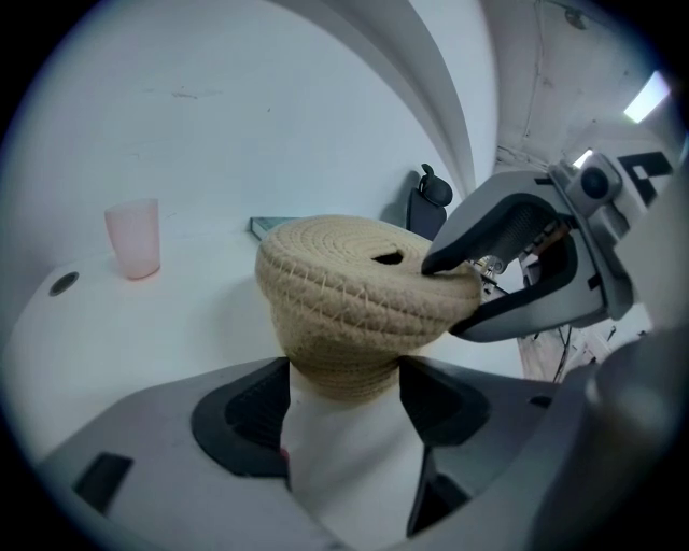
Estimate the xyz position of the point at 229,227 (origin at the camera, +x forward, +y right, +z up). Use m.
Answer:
(0.322, -0.274, 0.111)

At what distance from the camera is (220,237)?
0.966ft

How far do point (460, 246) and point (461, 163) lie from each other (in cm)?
173.5

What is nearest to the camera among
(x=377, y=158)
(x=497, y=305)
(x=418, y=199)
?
(x=497, y=305)

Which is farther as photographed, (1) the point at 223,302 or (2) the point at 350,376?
(1) the point at 223,302

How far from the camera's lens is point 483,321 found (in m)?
0.07

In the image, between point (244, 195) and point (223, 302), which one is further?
point (244, 195)

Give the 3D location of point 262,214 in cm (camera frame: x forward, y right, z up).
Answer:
(36.7, -21.5, 15.3)

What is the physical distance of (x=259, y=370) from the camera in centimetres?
6.2

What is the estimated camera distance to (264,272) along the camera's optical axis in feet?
0.23

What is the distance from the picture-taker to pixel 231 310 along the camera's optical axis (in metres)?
0.16

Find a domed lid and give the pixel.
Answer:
(346, 269)

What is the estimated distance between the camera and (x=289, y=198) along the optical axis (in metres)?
0.40

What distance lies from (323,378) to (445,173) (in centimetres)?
156.1

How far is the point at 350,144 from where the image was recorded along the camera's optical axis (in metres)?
0.42

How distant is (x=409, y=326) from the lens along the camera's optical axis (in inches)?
2.41

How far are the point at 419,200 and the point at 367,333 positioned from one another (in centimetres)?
79.3

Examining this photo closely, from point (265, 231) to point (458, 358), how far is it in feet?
1.31
